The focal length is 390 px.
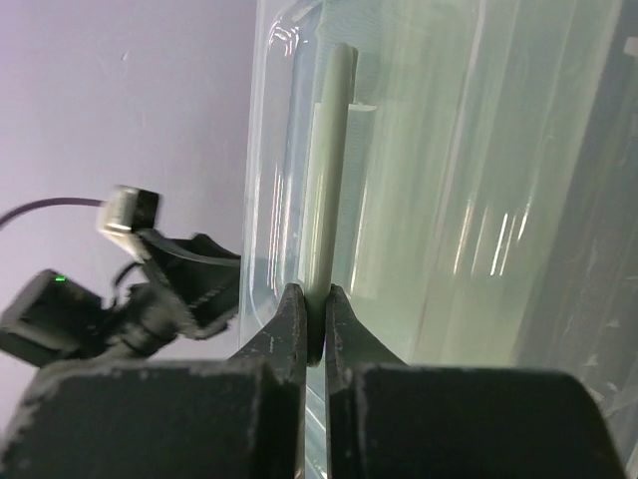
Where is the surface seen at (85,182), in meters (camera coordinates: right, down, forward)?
(-0.373, -0.097, 0.607)

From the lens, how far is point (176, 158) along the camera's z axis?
0.66m

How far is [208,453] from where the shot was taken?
0.03 metres

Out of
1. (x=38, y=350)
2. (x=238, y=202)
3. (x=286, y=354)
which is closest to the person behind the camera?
(x=286, y=354)

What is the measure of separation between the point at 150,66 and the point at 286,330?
63.7 centimetres

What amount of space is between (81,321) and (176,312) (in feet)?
0.30

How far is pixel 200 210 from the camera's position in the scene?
0.71 m

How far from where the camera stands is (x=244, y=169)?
2.360 feet

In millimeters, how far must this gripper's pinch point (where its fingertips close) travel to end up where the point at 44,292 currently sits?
272

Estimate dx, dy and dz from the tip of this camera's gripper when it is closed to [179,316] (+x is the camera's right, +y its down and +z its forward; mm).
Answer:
(-113, 39, 165)

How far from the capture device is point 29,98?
54.2 cm

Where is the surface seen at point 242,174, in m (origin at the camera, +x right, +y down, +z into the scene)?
(-0.148, -0.129, 0.721)

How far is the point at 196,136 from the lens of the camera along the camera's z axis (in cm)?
66.3

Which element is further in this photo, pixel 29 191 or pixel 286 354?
pixel 29 191

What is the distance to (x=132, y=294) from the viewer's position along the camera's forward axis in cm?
35.4

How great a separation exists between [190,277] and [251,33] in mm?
505

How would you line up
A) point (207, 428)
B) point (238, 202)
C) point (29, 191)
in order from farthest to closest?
point (238, 202) → point (29, 191) → point (207, 428)

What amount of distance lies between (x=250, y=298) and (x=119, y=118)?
0.45 m

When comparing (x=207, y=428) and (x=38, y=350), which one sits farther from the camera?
(x=38, y=350)

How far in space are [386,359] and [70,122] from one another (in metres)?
0.66

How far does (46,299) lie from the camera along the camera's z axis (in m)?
0.31

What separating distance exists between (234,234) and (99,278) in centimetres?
24.4

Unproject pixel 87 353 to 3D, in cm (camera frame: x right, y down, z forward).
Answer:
(-20.6, 9.6, 33.9)

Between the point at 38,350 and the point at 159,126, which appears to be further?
the point at 159,126

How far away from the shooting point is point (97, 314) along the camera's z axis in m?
0.34

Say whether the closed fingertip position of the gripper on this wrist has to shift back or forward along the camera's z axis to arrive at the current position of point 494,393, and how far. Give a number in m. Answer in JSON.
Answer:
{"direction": "back", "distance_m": 0.116}

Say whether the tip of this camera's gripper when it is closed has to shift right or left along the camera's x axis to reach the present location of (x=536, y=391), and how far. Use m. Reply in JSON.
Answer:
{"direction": "right", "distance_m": 0.020}
